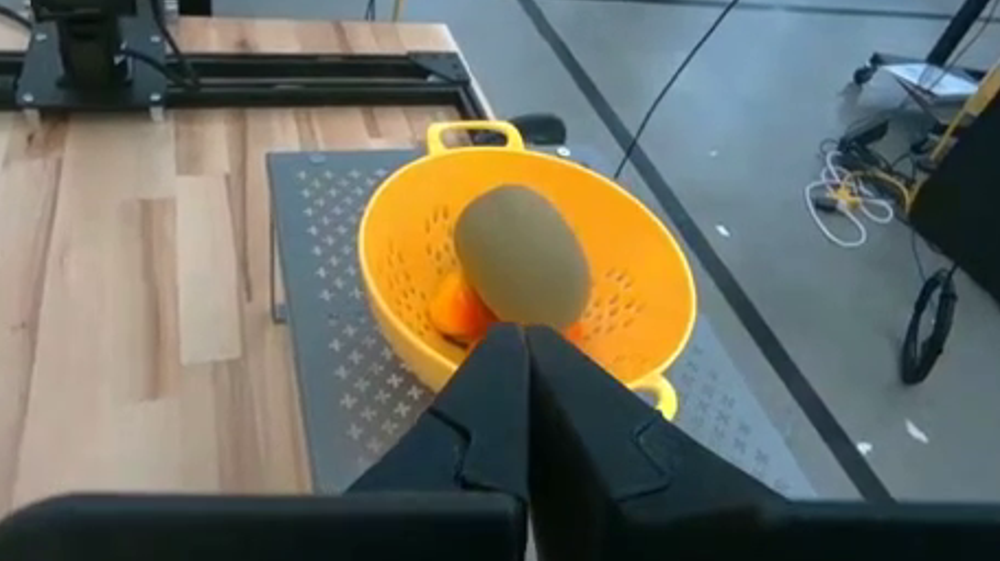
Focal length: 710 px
The olive-brown oval fruit is roughly 0.071 metres across.
The estimated depth of the olive-brown oval fruit from the camera is 0.312 metres.
